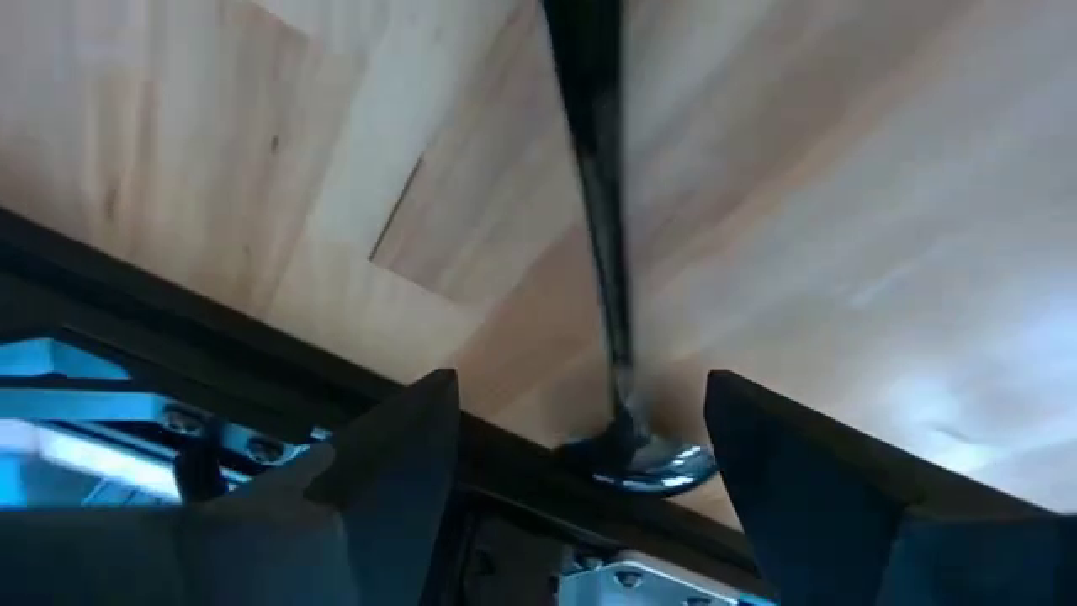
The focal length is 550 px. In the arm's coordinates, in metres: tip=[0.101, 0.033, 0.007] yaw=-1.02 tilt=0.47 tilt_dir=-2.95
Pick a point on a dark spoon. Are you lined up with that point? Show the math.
Dark spoon: at (599, 253)
Going straight down, the gripper lands at: (601, 303)
Offset right in the picture ≈ -0.002 m
Offset up in the picture ≈ 0.014 m
Picture right, in the arm's axes = (cos(yaw), sin(yaw)) = (cos(-1.02), sin(-1.02)) = (0.523, -0.852)
Picture up, in the arm's axes = (-sin(yaw), cos(yaw)) = (0.852, 0.523)
Move = offset right × picture right + offset up × picture up = -0.002 × (0.523, -0.852) + 0.014 × (0.852, 0.523) = (0.011, 0.009) m
Target = tip + move = (0.101, 0.033) + (0.011, 0.009) = (0.112, 0.042) m
Distance to move = √(0.011² + 0.009²) = 0.014 m
Lined up (within 0.02 m)? 0.014 < 0.02, so yes
